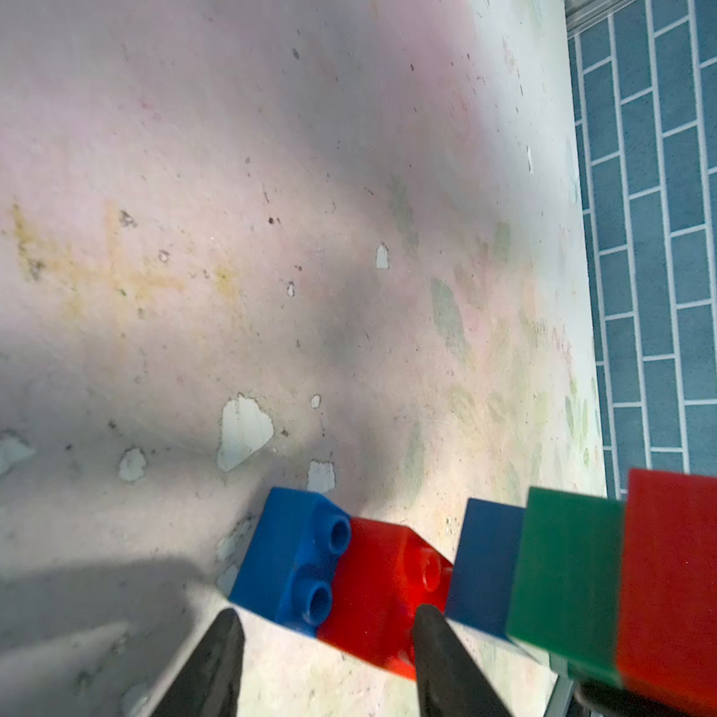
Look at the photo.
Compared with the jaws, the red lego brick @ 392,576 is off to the right.
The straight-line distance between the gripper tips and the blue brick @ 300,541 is 0.016 m.
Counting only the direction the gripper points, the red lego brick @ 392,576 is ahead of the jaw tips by 0.006 m.
